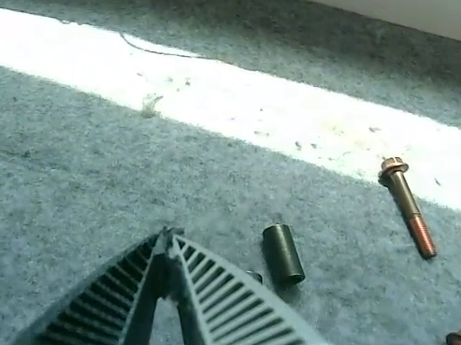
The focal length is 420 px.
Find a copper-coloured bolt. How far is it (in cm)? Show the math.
Location: (392, 178)
Endpoints: (388, 158), (421, 254)
Size in pixels = √((421 − 388)² + (254 − 158)²) = 102 px
Actual size ≈ 7.2 cm
Depth = focal length × actual size ÷ size in pixels = 420 × 7.2 ÷ 102 = 29.6 cm
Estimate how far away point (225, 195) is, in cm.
29.0
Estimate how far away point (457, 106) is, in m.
0.391
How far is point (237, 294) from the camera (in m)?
0.100
